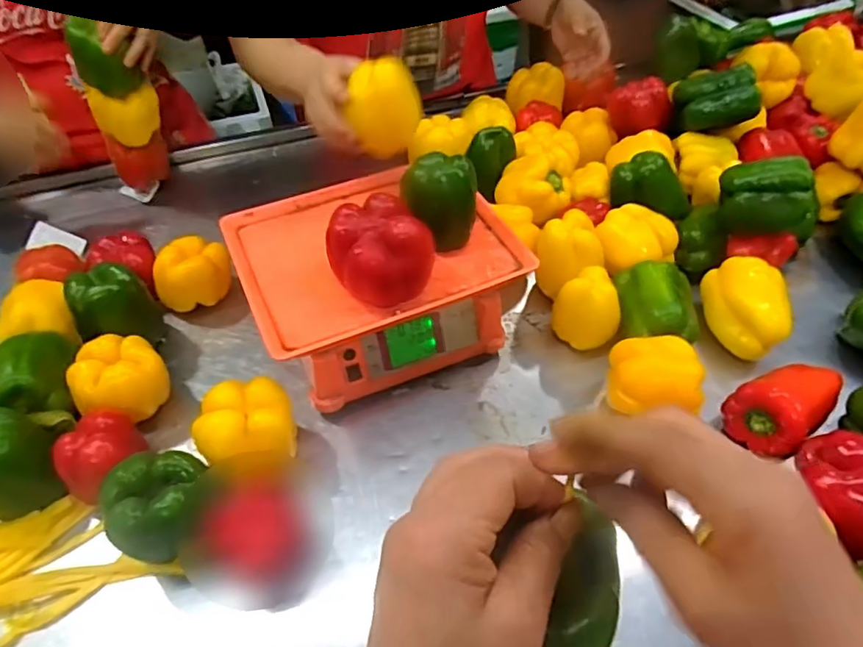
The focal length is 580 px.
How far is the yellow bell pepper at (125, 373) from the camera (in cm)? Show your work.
Edges: (65, 378), (170, 378)
Actual size ~ 11.5 cm
Size in the image = 170 - 65 = 105 px
Depth = focal length * actual size / size in the image = 580 * 11.5 / 105 = 63.5 cm
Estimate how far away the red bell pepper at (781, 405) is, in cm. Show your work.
Edges: (720, 408), (834, 408)
Actual size ~ 11.9 cm
Size in the image = 834 - 720 = 114 px
Depth = focal length * actual size / size in the image = 580 * 11.9 / 114 = 60.5 cm
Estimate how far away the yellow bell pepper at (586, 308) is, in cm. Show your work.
Edges: (586, 267), (586, 351)
Actual size ~ 9.9 cm
Size in the image = 351 - 267 = 84 px
Depth = focal length * actual size / size in the image = 580 * 9.9 / 84 = 68.4 cm
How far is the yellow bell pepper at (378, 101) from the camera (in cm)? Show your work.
Edges: (383, 57), (383, 158)
Actual size ~ 11.0 cm
Size in the image = 158 - 57 = 101 px
Depth = focal length * actual size / size in the image = 580 * 11.0 / 101 = 63.2 cm
